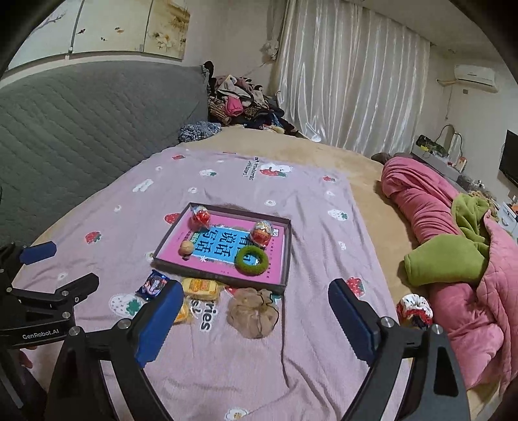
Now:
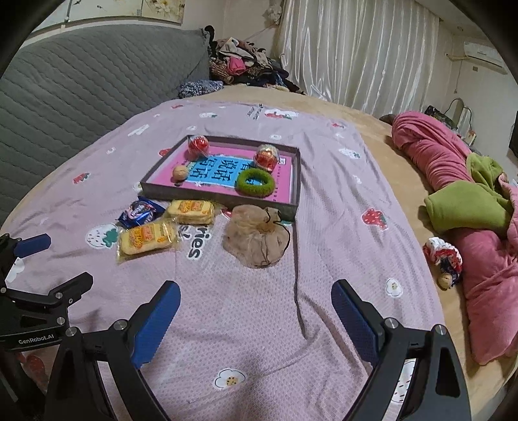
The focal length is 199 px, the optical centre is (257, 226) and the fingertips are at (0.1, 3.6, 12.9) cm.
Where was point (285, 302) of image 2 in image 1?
[274, 363]
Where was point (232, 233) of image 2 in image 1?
[235, 313]
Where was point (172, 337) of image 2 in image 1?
[194, 388]
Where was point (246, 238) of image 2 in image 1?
[245, 317]
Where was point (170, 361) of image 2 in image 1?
[195, 404]
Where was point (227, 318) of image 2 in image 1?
[233, 375]
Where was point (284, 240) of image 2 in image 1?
[274, 318]
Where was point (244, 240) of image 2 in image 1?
[244, 318]
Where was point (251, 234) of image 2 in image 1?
[249, 314]
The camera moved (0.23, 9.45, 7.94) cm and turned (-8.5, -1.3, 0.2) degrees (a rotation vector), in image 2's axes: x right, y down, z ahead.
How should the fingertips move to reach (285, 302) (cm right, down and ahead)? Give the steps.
Match in image 1: (274, 363)
Lens distortion: too large to triangulate
Depth ≈ 22.8 cm
Right of the camera ≈ 3.4 cm
Down from the camera ≈ 9.2 cm
Offset = (right, down, depth) − fingertips = (3.4, 9.2, 22.8) − (0.1, 3.6, 12.9) = (3.3, 5.6, 9.9) cm
Between the fingers? no
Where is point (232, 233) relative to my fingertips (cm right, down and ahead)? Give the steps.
Match in image 1: (235, 313)
Lens distortion: too large to triangulate
Depth ≈ 26.7 cm
Right of the camera = (x − centre x) × depth / focal length = (232 − 257) × 26.7 / 199 = -3.4 cm
Down from the camera = (y − centre y) × depth / focal length = (233 − 226) × 26.7 / 199 = 0.9 cm
Offset = (right, down, depth) − fingertips = (-3.4, 0.9, 26.7) − (0.1, 3.6, 12.9) = (-3.5, -2.7, 13.8) cm
Between the fingers? no
